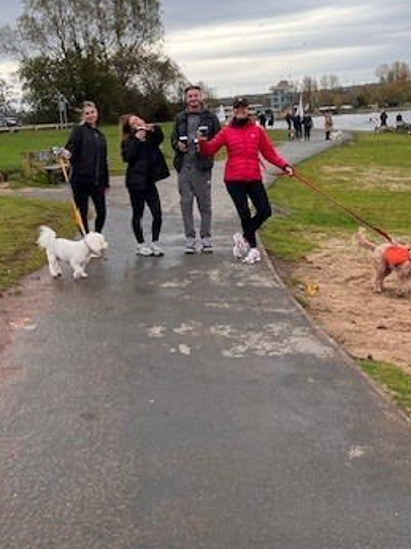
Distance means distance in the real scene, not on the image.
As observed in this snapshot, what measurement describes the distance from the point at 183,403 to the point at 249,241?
449 cm

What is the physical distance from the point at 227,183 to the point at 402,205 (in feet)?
26.9

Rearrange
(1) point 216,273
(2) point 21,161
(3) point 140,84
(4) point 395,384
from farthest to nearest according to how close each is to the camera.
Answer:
(3) point 140,84
(2) point 21,161
(1) point 216,273
(4) point 395,384

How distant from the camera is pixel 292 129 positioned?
43597 millimetres

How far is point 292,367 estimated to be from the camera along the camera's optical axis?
5.31m

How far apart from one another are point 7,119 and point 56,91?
344 inches

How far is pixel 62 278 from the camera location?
822cm

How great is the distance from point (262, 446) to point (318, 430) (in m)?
0.40

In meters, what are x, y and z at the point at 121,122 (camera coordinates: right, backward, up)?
(-1.14, -9.14, 2.06)

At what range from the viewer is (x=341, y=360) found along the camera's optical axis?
5461 millimetres

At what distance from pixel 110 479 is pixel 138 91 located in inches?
2535

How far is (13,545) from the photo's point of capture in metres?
3.17

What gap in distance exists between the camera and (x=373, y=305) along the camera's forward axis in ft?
24.6

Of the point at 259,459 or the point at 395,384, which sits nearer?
the point at 259,459

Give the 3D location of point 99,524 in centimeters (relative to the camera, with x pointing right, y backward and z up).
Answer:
(-50, -332, -116)

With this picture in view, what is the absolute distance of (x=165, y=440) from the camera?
13.6 feet

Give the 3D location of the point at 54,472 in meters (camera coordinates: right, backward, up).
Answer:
(-0.81, -3.77, -1.05)

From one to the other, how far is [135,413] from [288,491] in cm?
121

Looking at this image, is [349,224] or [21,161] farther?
[21,161]

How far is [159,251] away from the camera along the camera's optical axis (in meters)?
9.25

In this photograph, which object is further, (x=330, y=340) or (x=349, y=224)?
(x=349, y=224)

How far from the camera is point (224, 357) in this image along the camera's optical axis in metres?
5.51

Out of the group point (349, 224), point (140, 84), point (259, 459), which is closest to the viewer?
point (259, 459)
